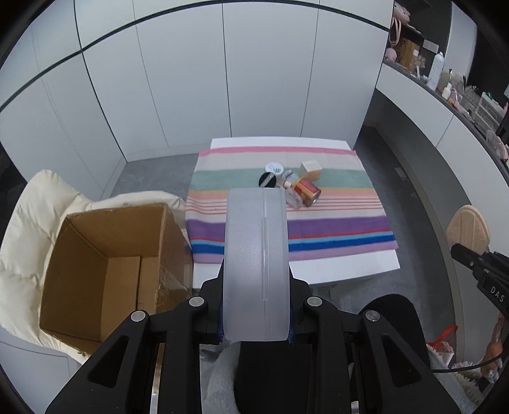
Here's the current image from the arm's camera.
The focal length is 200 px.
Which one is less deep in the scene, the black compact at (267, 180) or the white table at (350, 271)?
The white table.
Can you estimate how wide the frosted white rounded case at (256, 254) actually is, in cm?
Around 2.9 cm.
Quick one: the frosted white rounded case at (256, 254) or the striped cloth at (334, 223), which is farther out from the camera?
The striped cloth.
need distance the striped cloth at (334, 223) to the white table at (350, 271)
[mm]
Around 139 mm.
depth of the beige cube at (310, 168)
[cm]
Around 54.0 cm.
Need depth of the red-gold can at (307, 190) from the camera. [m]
Around 0.496 m.
